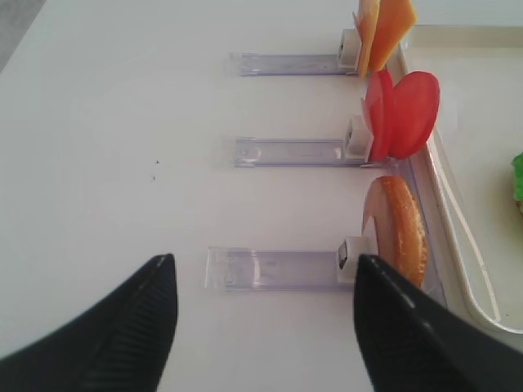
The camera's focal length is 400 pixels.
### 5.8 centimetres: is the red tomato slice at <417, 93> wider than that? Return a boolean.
false

